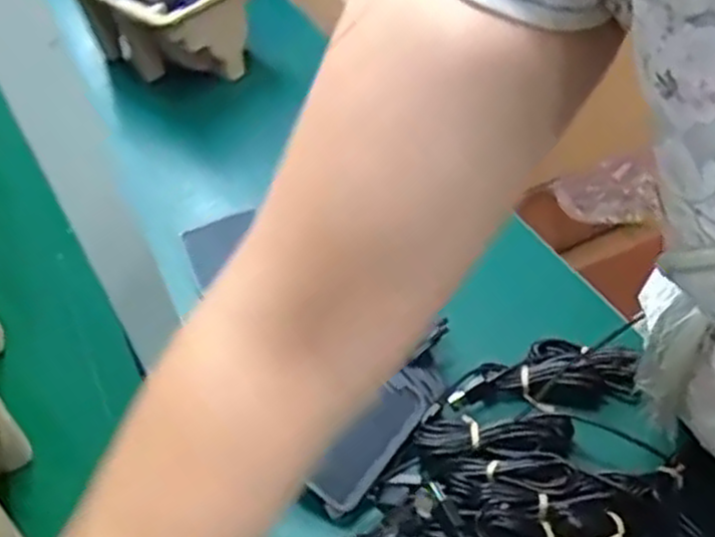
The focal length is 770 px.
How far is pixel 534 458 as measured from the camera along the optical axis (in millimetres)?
482

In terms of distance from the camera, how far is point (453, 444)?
506 millimetres

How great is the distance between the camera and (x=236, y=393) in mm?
274

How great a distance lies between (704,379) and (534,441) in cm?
12.5

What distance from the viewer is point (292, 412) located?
0.29 meters

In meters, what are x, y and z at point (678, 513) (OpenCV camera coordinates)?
(0.192, 0.147, 0.458)

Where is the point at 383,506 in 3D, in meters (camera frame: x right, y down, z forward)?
(0.017, 0.155, 0.496)

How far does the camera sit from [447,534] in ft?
1.45

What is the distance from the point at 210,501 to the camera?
28.2cm

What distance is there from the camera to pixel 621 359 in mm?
537

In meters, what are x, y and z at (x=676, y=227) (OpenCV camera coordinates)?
(0.097, -0.012, 0.236)

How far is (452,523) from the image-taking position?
44.1 centimetres

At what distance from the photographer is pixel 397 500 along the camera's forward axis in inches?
19.51
